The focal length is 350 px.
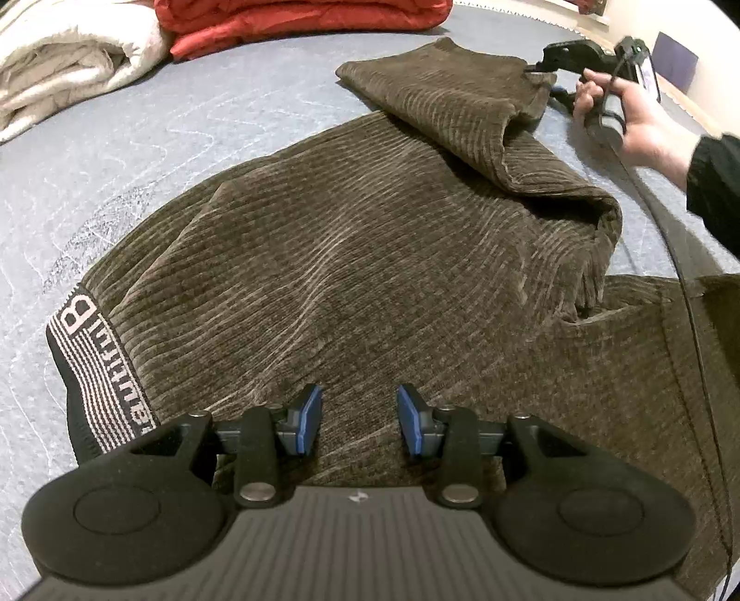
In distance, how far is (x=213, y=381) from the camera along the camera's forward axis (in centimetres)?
14.7

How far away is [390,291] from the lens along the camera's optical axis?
0.180 meters

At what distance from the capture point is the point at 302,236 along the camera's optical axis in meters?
0.202

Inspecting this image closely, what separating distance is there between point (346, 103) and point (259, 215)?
227 mm

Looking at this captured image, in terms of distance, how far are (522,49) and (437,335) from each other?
30.25 inches

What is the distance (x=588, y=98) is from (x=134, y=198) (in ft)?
1.576

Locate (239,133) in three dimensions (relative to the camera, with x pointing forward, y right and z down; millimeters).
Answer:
(309, -124, -180)

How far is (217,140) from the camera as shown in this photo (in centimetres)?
30.4

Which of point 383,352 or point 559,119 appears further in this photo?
point 559,119

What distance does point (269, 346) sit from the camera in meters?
0.157

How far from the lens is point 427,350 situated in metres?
0.162

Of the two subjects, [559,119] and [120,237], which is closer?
[120,237]

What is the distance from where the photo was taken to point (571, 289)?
18.9 centimetres

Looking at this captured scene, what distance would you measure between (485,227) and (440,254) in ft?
0.150

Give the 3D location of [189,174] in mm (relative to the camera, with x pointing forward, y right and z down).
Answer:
(275, -156, -123)

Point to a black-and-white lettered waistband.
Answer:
(99, 369)

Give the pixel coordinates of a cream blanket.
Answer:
[64,70]

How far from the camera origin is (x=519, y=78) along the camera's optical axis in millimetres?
386

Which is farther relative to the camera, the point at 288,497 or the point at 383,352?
the point at 383,352
